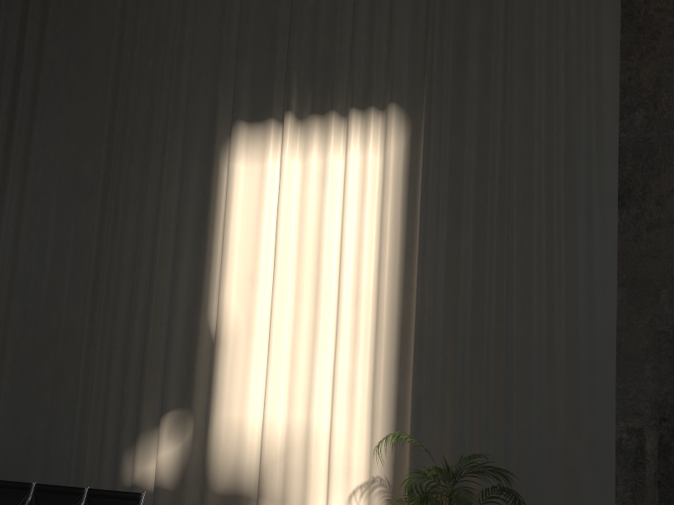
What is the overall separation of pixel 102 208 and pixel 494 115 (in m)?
4.10

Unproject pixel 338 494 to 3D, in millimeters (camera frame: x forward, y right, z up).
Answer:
(6068, 15, -2090)

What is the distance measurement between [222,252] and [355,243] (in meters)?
1.35

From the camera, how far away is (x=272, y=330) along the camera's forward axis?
6.65 m

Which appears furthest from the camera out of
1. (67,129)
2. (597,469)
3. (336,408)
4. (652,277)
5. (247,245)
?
(67,129)

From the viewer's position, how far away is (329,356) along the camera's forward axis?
653 cm

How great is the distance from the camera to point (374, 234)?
667 cm

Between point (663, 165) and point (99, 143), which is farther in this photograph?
point (99, 143)

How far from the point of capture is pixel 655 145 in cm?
613

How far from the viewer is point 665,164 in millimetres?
6059

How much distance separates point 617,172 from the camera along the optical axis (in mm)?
6038

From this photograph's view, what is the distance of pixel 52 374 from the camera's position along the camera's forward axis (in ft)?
24.8

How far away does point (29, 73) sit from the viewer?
864cm

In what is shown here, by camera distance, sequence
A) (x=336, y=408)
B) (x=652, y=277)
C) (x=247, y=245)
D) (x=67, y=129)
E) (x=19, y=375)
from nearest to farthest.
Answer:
(x=652, y=277)
(x=336, y=408)
(x=247, y=245)
(x=19, y=375)
(x=67, y=129)

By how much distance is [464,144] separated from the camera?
6.55 metres

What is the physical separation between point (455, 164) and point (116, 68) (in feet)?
13.1

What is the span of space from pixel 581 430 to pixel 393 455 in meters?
1.55

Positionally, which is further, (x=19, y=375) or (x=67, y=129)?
(x=67, y=129)

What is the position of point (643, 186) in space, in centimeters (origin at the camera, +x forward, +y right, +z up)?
(607, 249, 52)

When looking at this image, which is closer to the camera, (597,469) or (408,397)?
(597,469)

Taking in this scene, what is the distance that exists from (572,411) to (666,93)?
107 inches

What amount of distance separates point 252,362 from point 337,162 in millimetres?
2026

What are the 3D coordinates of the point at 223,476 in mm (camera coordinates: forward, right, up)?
(6508, -1061, -2066)
